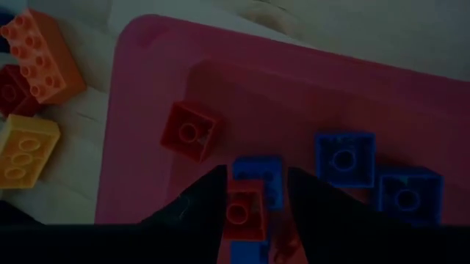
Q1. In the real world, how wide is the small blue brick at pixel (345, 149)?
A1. About 1.3 inches.

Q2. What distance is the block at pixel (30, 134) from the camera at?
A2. Somewhere near 7.3 inches.

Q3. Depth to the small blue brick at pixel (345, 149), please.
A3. That's 5.5 inches.

